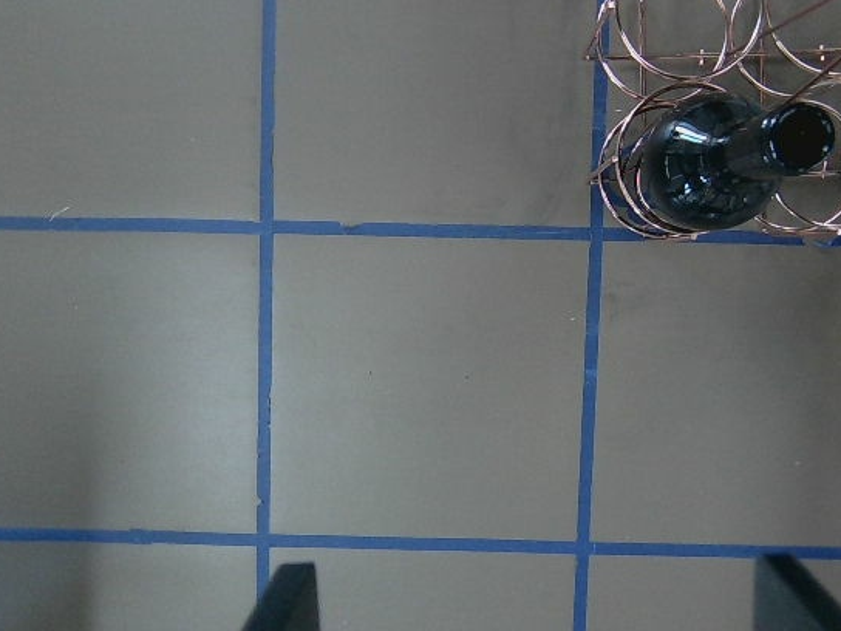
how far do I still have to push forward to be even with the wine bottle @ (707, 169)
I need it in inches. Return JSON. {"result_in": 7.7}
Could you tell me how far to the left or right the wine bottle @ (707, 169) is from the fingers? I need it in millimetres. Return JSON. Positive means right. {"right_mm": 98}
